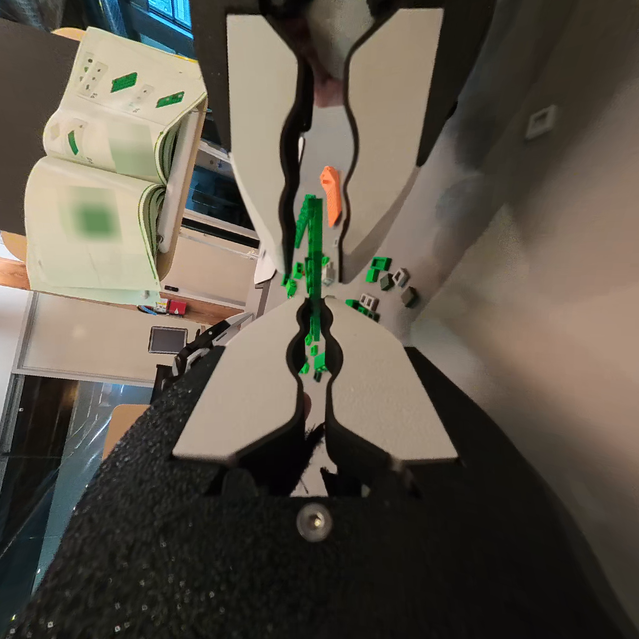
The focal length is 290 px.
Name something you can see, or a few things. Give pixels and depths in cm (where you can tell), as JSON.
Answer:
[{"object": "orange brick separator", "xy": [331, 194], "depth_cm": 27.7}, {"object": "flat green lego assembly", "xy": [314, 243], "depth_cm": 12.1}, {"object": "white table", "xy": [434, 273], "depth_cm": 14.3}, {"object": "open instruction booklet", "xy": [108, 168]}, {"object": "lone grey square brick", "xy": [539, 121], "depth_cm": 10.9}]

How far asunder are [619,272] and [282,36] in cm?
12.5

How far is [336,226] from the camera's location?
0.27 metres

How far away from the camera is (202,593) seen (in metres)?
0.04

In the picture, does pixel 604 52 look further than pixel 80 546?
Yes

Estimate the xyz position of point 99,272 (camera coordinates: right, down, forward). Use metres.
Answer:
(-0.309, -0.066, 0.399)

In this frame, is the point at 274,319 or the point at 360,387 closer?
the point at 360,387

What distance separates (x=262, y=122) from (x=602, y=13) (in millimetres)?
118

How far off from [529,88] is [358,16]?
7.3 centimetres

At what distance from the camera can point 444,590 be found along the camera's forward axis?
43 mm

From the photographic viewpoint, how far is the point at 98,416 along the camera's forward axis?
11.251ft

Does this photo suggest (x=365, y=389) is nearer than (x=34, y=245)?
Yes

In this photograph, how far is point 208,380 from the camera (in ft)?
0.27

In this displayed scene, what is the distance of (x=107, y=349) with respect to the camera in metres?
3.31

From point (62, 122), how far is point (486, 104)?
20.47 inches

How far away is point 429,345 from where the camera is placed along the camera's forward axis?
0.449 ft

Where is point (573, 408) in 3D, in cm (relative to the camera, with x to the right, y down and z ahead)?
(7.1, 2.5, 8.4)

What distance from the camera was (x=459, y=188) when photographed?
0.14 meters
